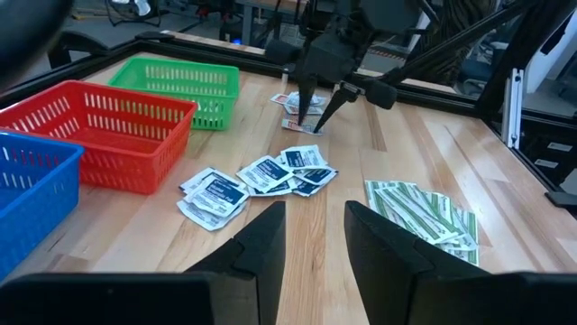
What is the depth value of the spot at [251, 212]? 28.9 cm.
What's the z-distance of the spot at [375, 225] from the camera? 8.3 cm.
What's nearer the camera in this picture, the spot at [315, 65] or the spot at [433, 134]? The spot at [315, 65].
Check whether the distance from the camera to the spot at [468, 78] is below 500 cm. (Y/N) Y.
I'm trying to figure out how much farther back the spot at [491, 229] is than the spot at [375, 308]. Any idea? 24.6 cm.
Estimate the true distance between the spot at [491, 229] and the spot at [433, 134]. 22.0 cm.
